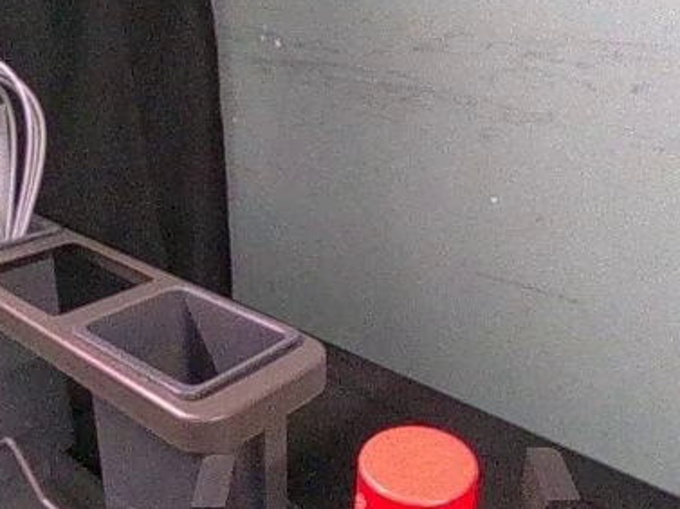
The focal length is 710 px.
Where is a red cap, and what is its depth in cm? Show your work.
Position in the image: (415, 495)
Opposite edges: (356, 497), (475, 507)
Apparent size = √((475 - 356)² + (507 - 497)²) = 119 px
Actual size ≈ 2.9 cm
Depth = focal length · actual size / apparent size = 710 · 2.9 / 119 = 17.3 cm
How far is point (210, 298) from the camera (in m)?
0.269
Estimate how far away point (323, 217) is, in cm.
94.7
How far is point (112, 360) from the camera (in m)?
0.229
